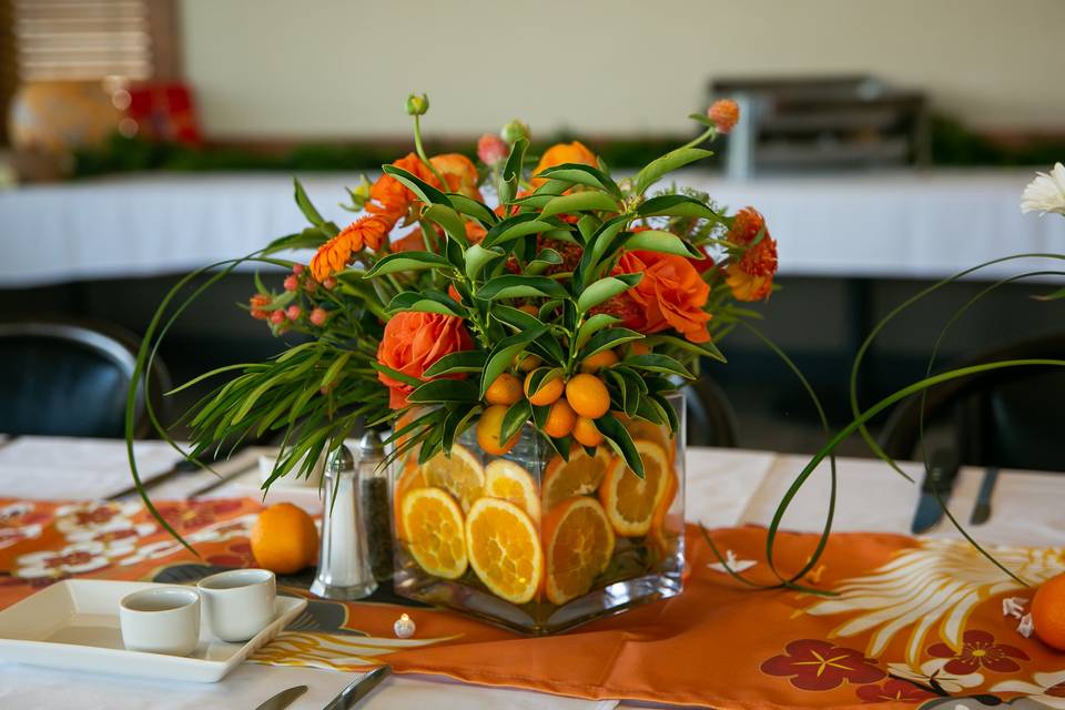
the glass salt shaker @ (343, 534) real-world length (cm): 10.7
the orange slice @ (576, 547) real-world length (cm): 6.9
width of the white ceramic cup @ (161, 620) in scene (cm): 5.0
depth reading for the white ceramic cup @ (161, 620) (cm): 111.0
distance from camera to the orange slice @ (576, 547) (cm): 114.7
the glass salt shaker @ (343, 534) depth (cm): 124.8
